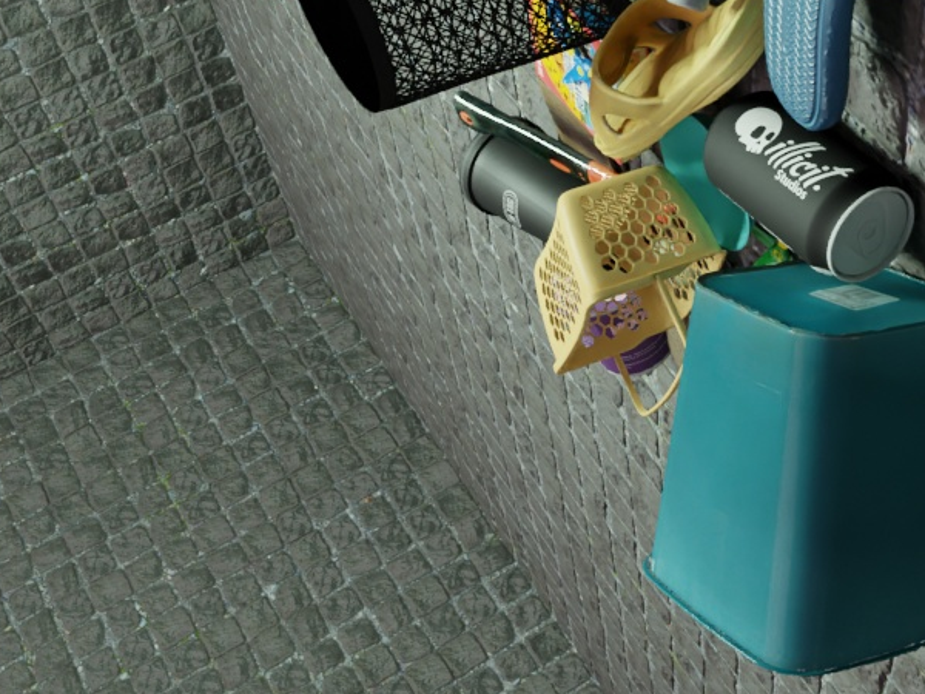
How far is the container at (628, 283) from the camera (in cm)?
115.8
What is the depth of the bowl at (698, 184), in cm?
110.0
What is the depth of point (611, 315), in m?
1.37
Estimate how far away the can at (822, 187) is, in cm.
95.9
